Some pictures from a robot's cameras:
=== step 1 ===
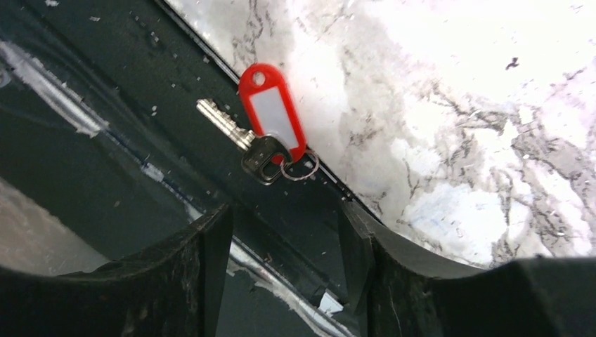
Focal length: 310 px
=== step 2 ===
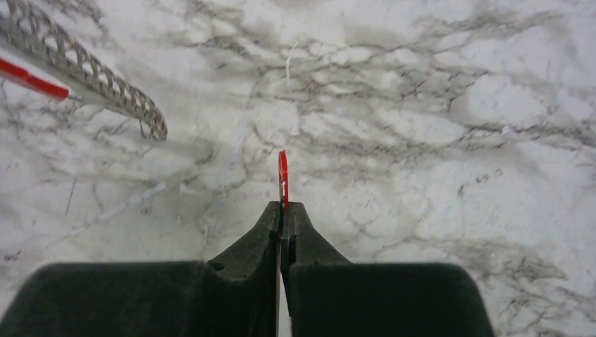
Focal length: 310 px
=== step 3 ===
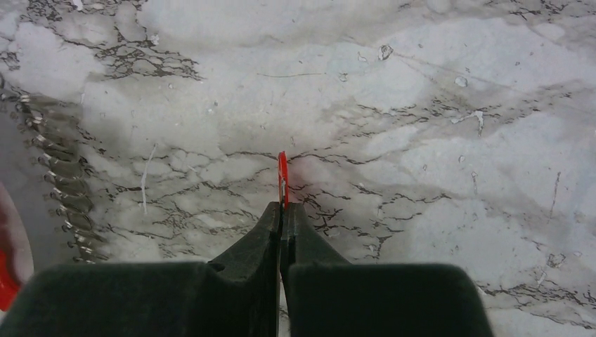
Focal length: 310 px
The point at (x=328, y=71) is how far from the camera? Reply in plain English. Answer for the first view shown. From the lens, the point at (x=328, y=71) is about 13.6 cm away.
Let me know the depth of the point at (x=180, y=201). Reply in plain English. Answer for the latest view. As far as I can tell, the point at (x=180, y=201) is 18.0 cm from the camera.
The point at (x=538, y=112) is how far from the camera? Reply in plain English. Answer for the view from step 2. The camera is separated from the point at (x=538, y=112) by 25.8 cm.
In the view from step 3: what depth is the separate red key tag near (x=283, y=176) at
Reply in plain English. Along the camera's viewing axis, the separate red key tag near (x=283, y=176) is 16.8 cm out.
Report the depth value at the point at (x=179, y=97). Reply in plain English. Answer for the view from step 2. The point at (x=179, y=97) is at a depth of 26.1 cm.
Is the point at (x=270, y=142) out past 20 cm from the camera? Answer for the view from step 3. No.
